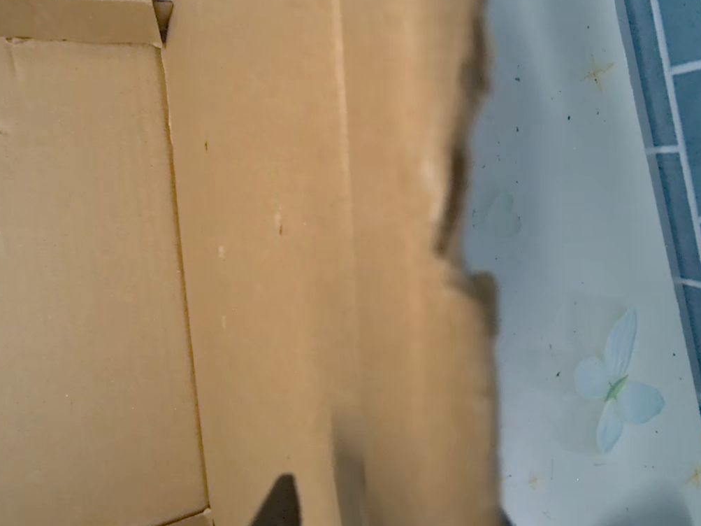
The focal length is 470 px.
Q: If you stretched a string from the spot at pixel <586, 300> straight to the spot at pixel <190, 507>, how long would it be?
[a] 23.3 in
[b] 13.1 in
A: [b] 13.1 in
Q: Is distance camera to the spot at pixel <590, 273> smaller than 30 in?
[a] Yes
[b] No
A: [a] Yes
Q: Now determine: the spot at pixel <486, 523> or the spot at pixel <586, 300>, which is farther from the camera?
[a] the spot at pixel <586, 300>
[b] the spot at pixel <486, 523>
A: [a] the spot at pixel <586, 300>
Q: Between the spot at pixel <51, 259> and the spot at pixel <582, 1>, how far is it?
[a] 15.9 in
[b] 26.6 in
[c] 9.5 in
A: [a] 15.9 in
